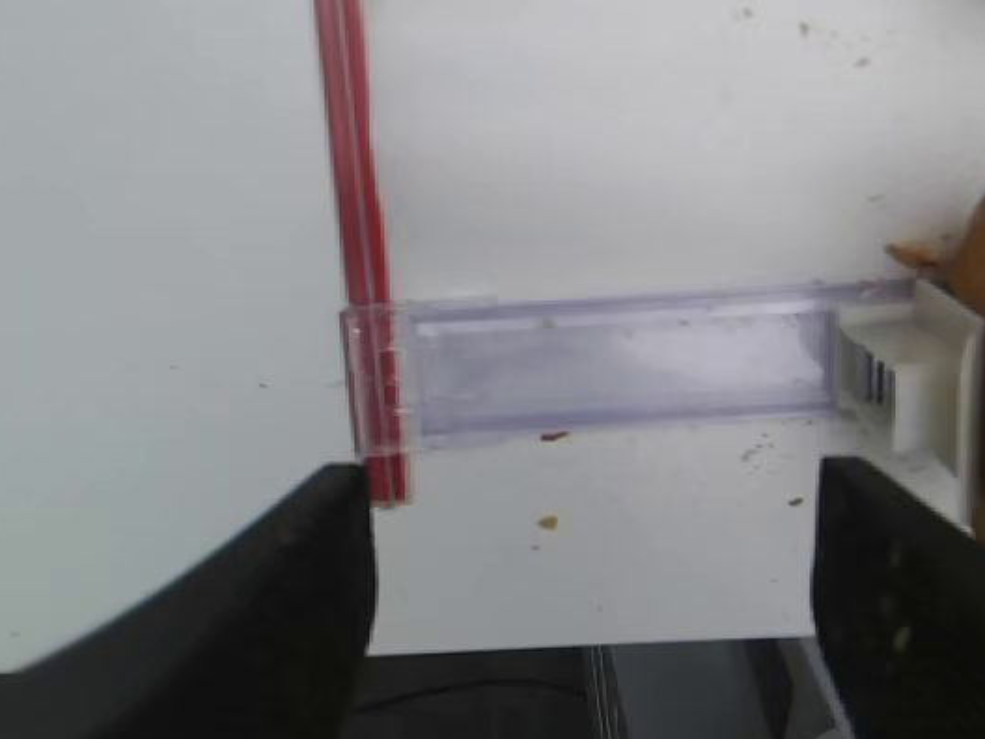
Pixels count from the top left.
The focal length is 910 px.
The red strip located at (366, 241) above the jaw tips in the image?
yes

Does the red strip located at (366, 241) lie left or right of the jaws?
left

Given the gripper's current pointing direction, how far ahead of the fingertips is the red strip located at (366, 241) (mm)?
113

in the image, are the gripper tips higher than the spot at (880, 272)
no

